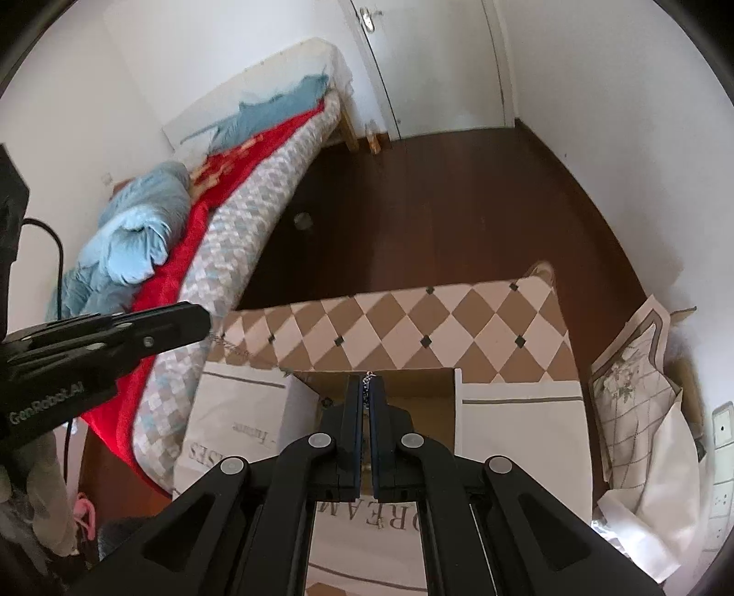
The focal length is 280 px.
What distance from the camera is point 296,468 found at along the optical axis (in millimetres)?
66

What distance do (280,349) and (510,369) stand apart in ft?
1.055

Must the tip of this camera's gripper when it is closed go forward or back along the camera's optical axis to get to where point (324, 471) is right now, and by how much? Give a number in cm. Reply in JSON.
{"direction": "back", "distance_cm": 5.9}

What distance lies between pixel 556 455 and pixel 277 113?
1.851m

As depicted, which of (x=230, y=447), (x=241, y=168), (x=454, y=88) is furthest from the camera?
(x=454, y=88)

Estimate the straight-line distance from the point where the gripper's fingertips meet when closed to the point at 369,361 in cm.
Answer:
23.4

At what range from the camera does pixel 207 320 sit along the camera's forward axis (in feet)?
0.439

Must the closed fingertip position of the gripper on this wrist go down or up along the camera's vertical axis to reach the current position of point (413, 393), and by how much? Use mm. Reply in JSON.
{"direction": "down", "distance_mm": 56}

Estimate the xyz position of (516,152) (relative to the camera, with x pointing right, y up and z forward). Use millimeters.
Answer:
(906, 952, 1320)

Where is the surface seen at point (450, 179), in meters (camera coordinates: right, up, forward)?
(0.447, 0.688, 1.313)

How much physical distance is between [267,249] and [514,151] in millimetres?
1547

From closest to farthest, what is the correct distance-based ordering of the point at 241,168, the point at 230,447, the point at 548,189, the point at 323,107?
the point at 230,447, the point at 241,168, the point at 548,189, the point at 323,107

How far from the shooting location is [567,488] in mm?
196

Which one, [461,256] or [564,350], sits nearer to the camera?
[564,350]

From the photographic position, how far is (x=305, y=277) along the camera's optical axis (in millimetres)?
1198

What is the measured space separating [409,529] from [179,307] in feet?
0.953

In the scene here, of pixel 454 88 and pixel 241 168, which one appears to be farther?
pixel 454 88

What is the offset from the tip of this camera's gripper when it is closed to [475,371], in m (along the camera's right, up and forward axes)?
(0.129, -0.034, 0.180)

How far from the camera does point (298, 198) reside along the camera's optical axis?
5.396ft

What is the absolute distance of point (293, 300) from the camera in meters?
1.142

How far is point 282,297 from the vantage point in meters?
1.174

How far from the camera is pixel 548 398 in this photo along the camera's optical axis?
26.0cm

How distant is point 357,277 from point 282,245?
526mm

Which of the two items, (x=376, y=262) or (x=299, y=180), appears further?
(x=376, y=262)

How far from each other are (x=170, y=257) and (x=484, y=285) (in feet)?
2.525

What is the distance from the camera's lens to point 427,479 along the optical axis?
2.48 inches

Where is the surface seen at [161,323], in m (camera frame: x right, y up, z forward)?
(-0.095, -0.006, 0.107)
